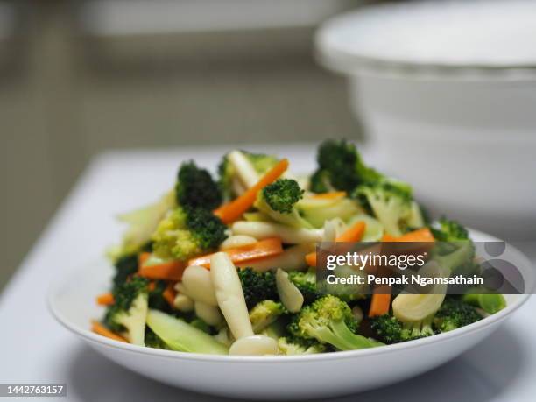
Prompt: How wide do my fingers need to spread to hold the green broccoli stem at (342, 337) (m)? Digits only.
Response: 0.011

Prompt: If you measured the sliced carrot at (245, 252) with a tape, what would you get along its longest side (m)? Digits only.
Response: 0.046

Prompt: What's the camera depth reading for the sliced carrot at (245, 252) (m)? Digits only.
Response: 0.547

